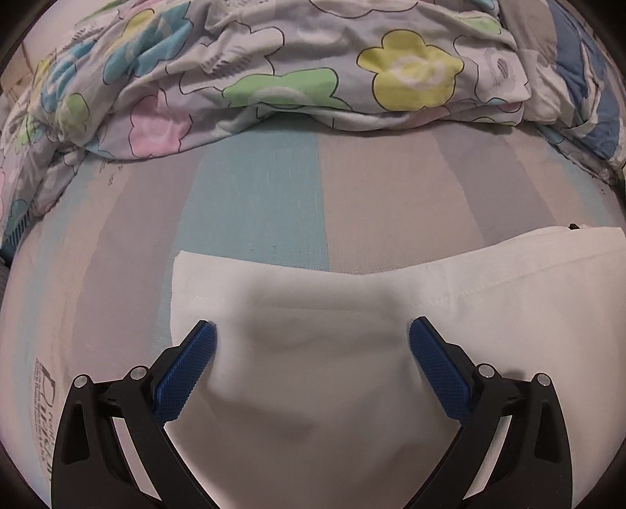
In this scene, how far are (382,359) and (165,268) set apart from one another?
19.2 cm

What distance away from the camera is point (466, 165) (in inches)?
8.75

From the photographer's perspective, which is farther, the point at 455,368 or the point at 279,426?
the point at 279,426

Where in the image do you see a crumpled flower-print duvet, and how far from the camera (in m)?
(273, 70), 0.205 m

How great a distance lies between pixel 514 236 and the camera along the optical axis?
175mm

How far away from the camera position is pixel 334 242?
0.616ft

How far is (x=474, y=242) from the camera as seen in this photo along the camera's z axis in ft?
0.58

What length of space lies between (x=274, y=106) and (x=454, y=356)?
10.85 inches

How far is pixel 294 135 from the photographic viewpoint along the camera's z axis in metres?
0.26

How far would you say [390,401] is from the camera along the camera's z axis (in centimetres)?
12.0

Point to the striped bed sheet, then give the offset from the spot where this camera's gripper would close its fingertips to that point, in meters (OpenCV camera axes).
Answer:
[254, 195], offset (-0.052, -0.093, 0.090)

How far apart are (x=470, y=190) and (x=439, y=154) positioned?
0.192ft

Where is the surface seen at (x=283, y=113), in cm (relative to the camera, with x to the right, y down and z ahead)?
(-3.6, -19.8, 29.2)

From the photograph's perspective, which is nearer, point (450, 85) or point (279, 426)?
point (279, 426)

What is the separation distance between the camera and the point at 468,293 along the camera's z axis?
132mm

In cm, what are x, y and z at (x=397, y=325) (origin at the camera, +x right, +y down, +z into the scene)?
(5.0, 3.9, 12.8)

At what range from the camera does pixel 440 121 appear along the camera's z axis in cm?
26.3

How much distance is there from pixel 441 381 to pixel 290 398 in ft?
0.30

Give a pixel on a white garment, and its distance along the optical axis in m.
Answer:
(313, 371), 0.132 m

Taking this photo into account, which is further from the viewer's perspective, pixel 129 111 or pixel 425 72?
pixel 129 111
